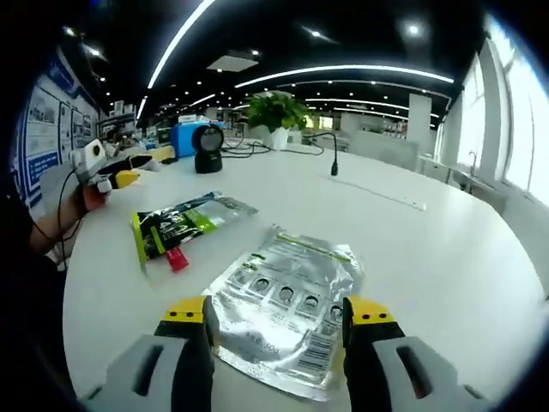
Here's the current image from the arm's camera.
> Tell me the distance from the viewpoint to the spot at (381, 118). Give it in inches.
181.4 inches
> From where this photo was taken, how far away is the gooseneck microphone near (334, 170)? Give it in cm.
46.6 centimetres
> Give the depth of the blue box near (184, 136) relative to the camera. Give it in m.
0.637 metres
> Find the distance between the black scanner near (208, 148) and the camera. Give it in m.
0.431 metres
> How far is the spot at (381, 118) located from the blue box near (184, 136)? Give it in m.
5.887 metres
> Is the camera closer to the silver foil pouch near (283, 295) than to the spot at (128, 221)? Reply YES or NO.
YES
